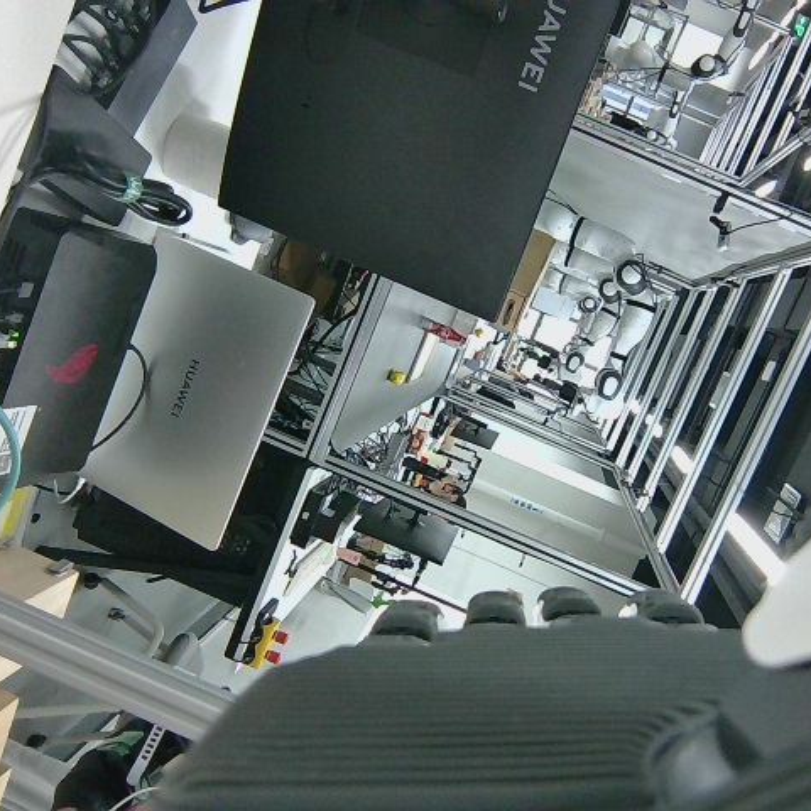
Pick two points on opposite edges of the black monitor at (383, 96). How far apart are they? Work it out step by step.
True span ≈ 30.7 cm
Edges: (253, 46), (555, 163)
Span in the image = √((555 − 253)² + (163 − 46)²) = 324 px
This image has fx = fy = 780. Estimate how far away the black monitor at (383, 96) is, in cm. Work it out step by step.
Distance from the camera = focal length × true span / span in the image = 780 × 30.7 / 324 = 73.9 cm
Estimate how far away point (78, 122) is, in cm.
61.0
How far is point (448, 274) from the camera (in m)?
0.744
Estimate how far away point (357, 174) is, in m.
0.740
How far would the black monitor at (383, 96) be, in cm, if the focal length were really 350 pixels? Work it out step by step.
Distance from the camera = focal length × true span / span in the image = 350 × 30.7 / 324 = 33.2 cm
